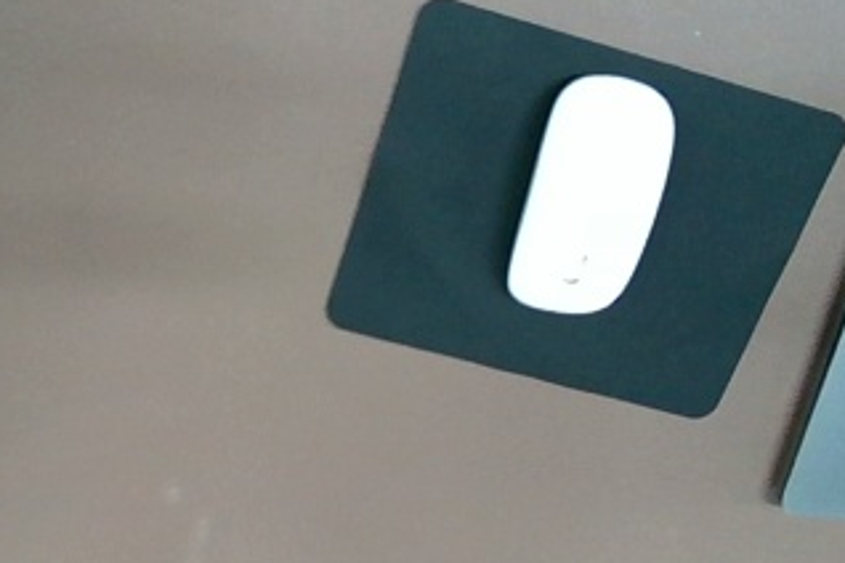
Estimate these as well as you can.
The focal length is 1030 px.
> Please report the distance between the lens and the white mouse near (x=596, y=192).
Estimated at 46.0 centimetres.
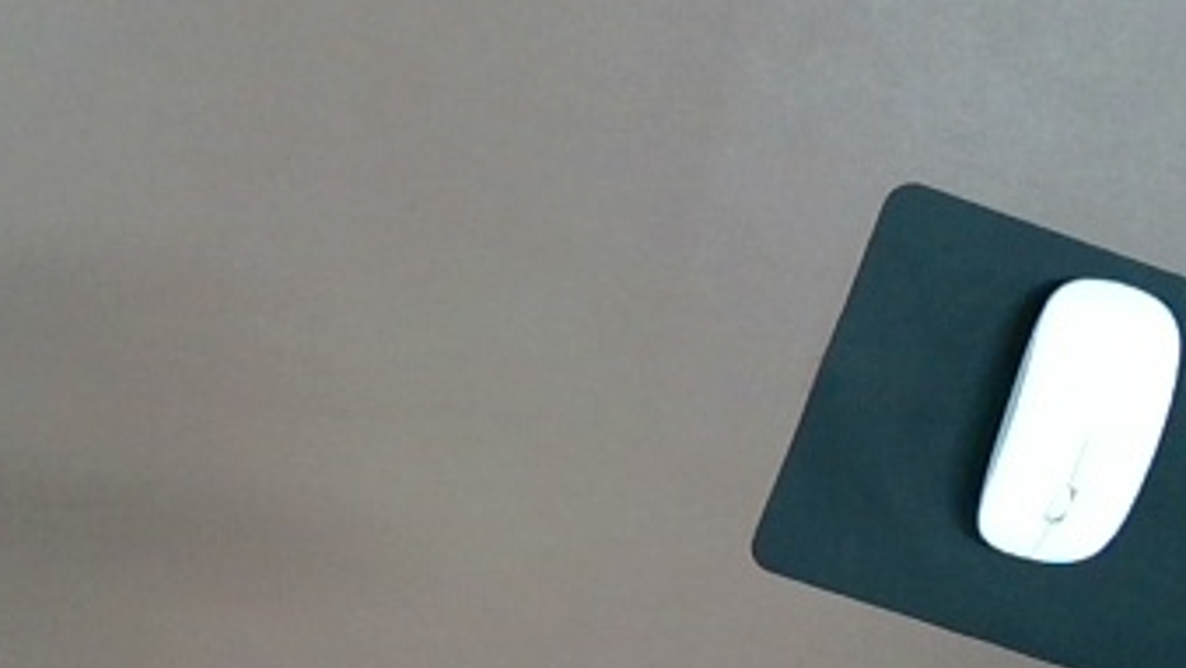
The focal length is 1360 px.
> Please report the distance between the lens and the white mouse near (x=1093, y=396).
Estimated at 51.4 centimetres.
